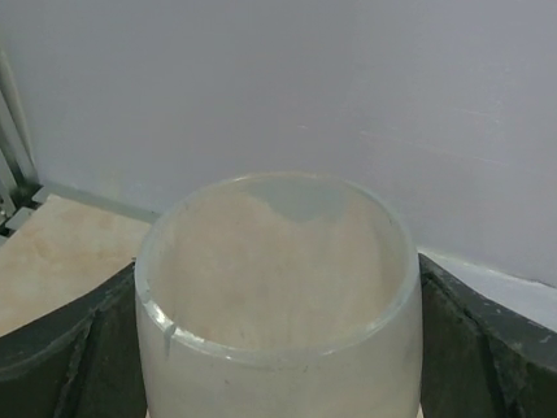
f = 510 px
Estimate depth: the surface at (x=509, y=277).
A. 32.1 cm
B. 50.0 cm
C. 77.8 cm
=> A.
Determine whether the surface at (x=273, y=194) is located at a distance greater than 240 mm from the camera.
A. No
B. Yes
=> A.
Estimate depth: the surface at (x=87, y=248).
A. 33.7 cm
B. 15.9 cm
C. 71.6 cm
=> A.
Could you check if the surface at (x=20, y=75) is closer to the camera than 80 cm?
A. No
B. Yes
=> B.
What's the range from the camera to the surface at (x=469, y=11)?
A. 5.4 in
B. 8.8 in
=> B.
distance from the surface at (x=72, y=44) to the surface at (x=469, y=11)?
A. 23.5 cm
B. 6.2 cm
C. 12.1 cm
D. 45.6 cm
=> A.
